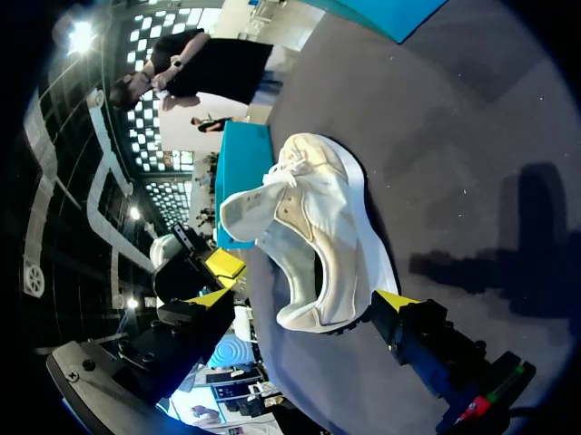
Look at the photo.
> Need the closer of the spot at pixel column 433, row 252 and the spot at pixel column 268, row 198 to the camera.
the spot at pixel column 433, row 252
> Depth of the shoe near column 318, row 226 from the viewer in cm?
17.6 centimeters
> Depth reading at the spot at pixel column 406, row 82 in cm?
14.9 centimeters
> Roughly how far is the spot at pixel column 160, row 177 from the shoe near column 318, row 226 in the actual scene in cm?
770.1 centimeters
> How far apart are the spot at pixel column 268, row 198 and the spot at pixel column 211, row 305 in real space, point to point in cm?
13.2 centimeters
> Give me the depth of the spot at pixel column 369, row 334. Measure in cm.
21.3 centimeters
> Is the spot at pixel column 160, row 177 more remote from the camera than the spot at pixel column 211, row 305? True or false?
true
